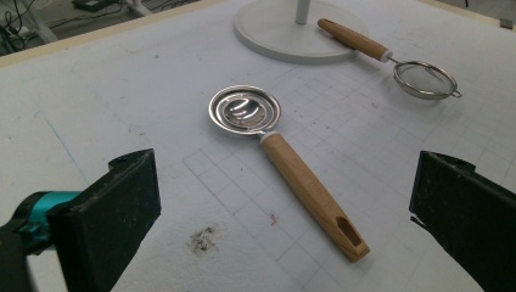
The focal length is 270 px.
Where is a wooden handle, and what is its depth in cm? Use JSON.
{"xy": [318, 201], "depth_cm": 20.0}
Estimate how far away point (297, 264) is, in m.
0.184
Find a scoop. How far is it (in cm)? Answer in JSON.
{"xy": [244, 110], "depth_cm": 27.0}
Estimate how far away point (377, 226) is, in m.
0.206
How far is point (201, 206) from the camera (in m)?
0.210
